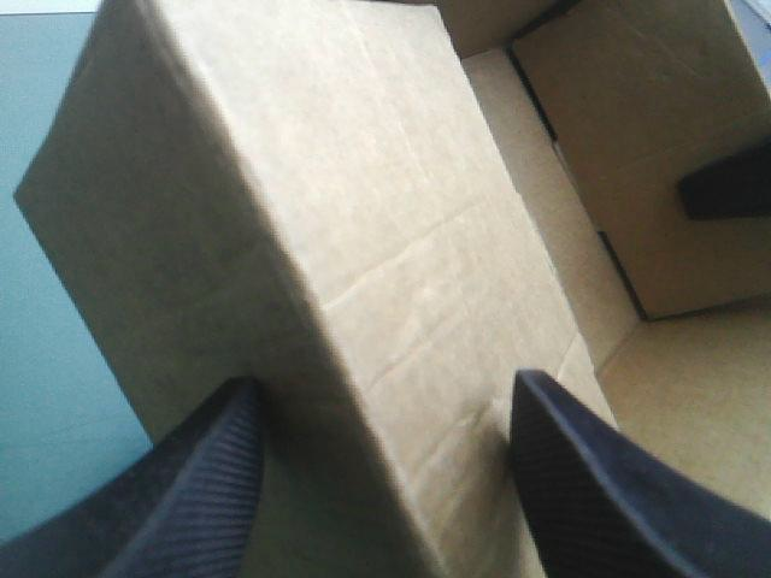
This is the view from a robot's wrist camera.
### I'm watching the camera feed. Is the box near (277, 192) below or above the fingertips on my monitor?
above

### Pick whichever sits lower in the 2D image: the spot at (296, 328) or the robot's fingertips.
the robot's fingertips

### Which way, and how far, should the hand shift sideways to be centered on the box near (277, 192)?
19 mm left

